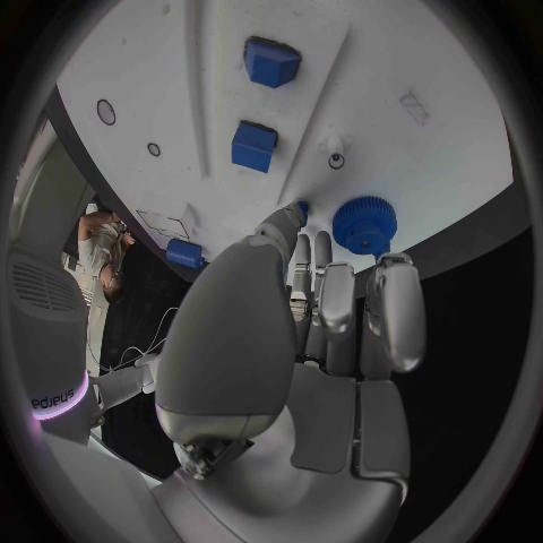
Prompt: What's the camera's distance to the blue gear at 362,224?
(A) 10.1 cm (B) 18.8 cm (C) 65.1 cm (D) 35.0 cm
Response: (A) 10.1 cm

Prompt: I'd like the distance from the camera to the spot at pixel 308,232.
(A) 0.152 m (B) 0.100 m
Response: (A) 0.152 m

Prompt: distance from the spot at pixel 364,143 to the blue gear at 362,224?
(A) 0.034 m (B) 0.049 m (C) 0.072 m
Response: (B) 0.049 m

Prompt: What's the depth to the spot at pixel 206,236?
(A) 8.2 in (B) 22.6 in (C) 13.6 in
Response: (A) 8.2 in

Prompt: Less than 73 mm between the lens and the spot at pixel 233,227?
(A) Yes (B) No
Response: (B) No

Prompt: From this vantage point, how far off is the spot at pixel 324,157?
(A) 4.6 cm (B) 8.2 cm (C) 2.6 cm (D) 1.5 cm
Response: (B) 8.2 cm

